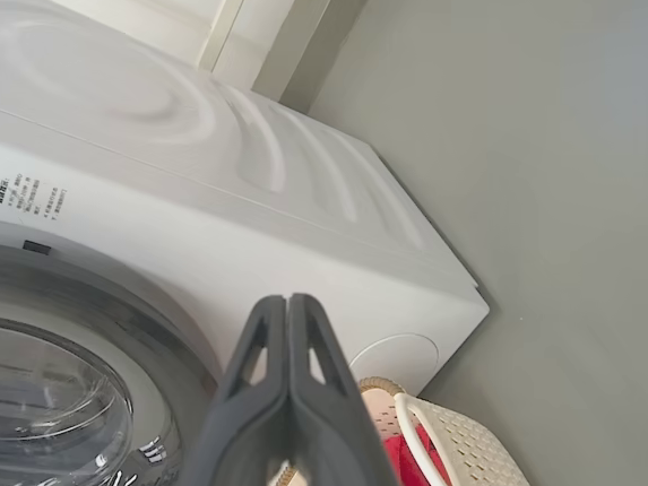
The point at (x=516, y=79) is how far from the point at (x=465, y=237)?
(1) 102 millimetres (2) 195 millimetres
(2) 195 millimetres
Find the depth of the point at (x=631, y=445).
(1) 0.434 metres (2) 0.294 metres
(1) 0.434 metres
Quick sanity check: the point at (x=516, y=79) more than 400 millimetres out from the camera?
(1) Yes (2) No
(1) Yes
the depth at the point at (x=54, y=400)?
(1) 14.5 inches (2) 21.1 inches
(2) 21.1 inches
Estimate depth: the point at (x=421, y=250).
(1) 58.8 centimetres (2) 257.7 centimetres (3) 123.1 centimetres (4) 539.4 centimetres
(1) 58.8 centimetres
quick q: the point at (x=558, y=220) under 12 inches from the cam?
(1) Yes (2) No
(2) No
